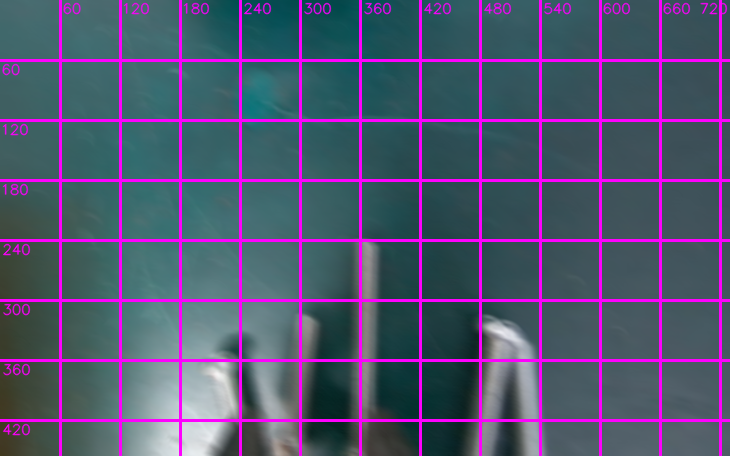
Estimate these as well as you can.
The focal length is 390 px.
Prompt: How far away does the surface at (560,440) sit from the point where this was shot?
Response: 10.6 centimeters

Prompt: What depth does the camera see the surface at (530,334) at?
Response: 10.6 centimeters

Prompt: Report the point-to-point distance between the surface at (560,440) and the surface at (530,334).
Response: 2.5 centimeters

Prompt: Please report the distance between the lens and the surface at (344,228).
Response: 10.7 centimeters

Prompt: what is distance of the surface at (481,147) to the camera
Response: 10.6 centimeters

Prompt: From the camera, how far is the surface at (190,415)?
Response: 10.8 centimeters

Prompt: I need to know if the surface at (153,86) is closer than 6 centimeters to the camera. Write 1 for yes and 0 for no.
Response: 0

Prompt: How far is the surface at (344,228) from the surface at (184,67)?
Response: 6.6 centimeters

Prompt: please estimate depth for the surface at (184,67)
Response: 10.8 centimeters

